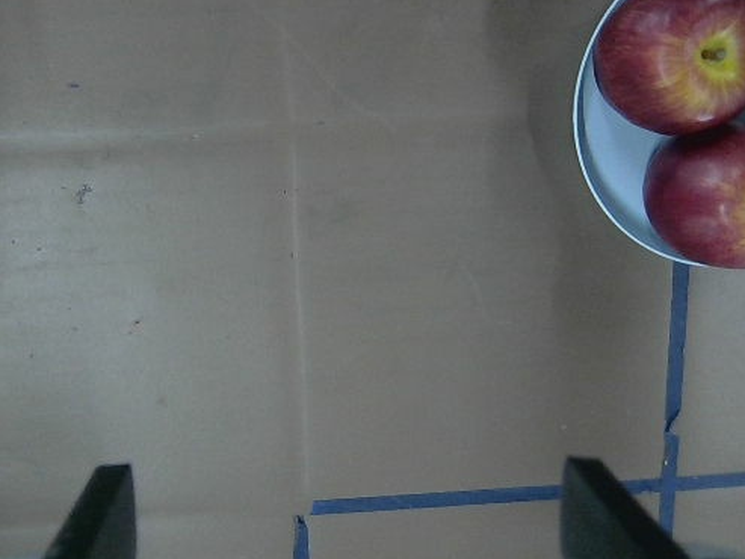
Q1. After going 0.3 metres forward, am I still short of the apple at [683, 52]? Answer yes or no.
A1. no

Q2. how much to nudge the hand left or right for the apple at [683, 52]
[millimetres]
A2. right 171

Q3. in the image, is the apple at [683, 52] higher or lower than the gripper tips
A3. higher

